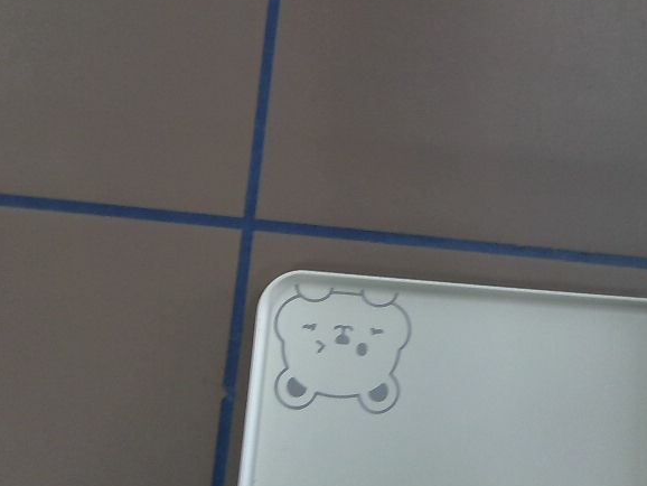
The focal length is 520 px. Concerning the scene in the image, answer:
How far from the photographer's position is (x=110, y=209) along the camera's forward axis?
418 mm

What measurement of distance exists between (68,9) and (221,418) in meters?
0.358

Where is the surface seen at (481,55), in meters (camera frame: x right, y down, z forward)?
(0.142, -0.168, 0.466)

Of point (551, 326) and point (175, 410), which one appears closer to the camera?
point (175, 410)

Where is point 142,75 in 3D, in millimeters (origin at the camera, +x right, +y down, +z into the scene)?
(-150, -139, 430)

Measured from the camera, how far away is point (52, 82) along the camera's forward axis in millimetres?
421

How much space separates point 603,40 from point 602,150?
10.4cm

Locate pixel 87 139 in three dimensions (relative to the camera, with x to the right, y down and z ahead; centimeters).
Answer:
(-19.2, -8.4, 42.1)

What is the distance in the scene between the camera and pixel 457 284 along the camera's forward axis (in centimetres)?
43.5

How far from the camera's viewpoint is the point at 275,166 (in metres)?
0.437

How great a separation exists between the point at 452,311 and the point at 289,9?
0.295 m

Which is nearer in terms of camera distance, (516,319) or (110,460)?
(110,460)

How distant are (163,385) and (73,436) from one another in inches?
3.03

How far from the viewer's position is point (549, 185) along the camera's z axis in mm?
463

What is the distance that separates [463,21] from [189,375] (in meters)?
0.386

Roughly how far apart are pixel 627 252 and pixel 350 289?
25.2 cm

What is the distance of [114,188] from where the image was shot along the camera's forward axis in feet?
1.378

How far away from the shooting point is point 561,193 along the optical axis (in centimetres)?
46.4

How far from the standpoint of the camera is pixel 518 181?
46.0cm

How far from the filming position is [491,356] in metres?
0.443

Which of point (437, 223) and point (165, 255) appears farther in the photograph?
point (437, 223)
